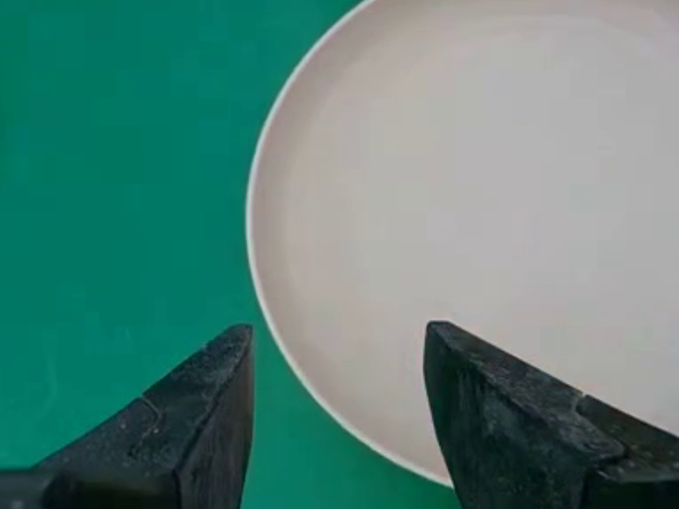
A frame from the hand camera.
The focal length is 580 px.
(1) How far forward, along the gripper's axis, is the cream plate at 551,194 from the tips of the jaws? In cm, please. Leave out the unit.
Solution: 11.4
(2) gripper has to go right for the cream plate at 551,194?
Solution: Yes
